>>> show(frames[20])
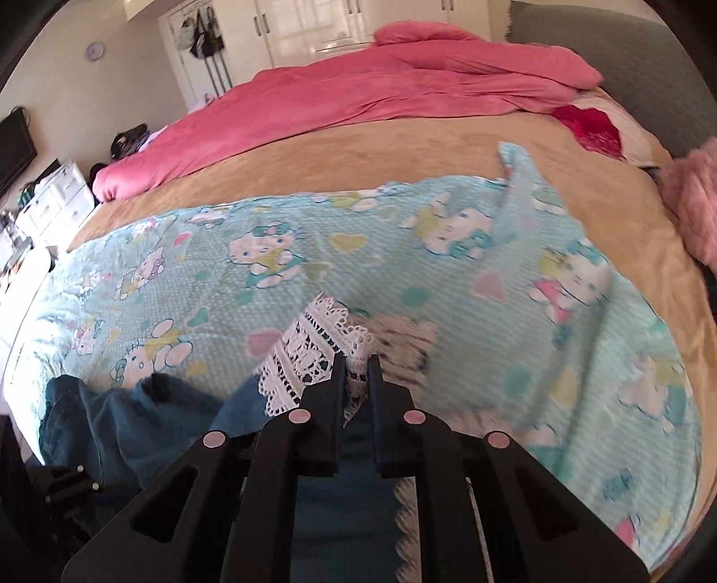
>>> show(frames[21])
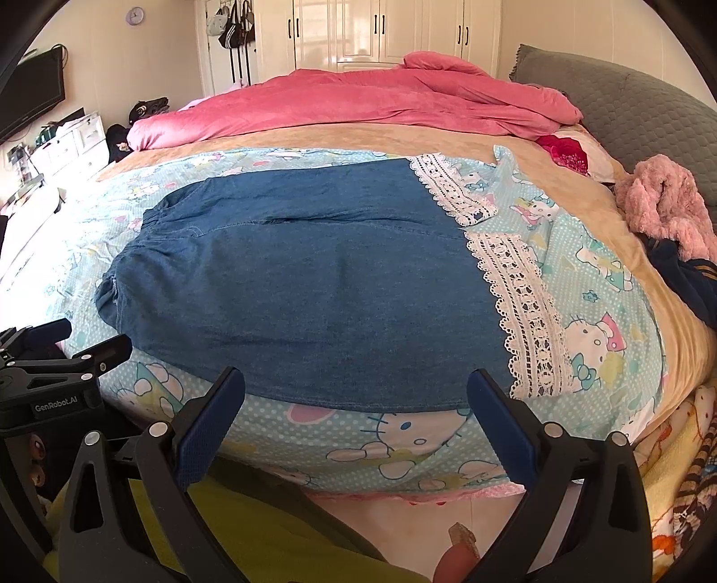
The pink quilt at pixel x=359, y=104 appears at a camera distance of 70.5 centimetres.
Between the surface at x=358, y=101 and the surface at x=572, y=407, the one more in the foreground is the surface at x=572, y=407.
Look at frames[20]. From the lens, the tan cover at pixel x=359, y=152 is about 45.9 centimetres away.
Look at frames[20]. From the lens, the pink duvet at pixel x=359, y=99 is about 56.2 centimetres away.
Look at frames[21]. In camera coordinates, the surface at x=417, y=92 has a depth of 74.7 centimetres.
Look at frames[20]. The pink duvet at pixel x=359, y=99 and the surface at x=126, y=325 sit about 68.6 centimetres from each other.
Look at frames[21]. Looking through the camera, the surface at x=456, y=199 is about 37.6 centimetres away.
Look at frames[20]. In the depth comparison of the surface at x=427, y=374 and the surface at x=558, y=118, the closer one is the surface at x=427, y=374.
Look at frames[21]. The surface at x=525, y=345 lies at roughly 18.9 centimetres from the camera.
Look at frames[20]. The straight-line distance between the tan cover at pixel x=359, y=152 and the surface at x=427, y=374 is 42.0 centimetres.
